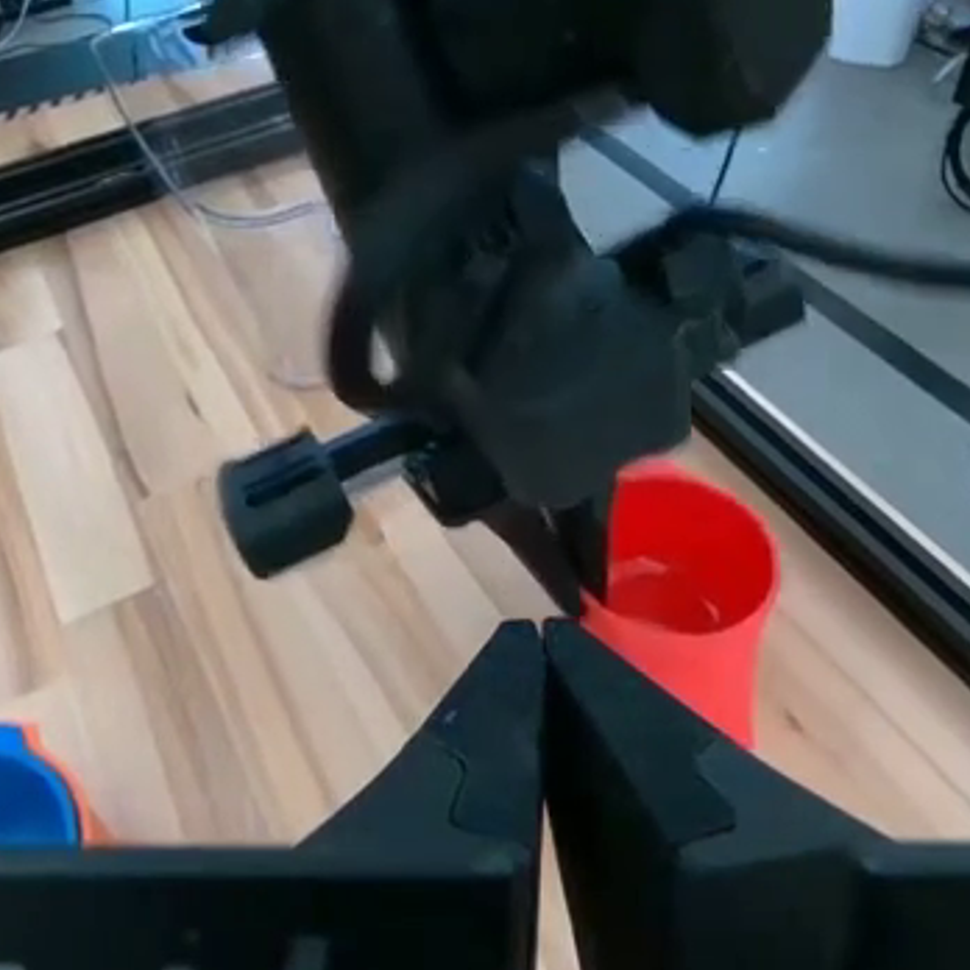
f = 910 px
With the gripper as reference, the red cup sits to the right.
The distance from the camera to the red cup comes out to 34 cm.
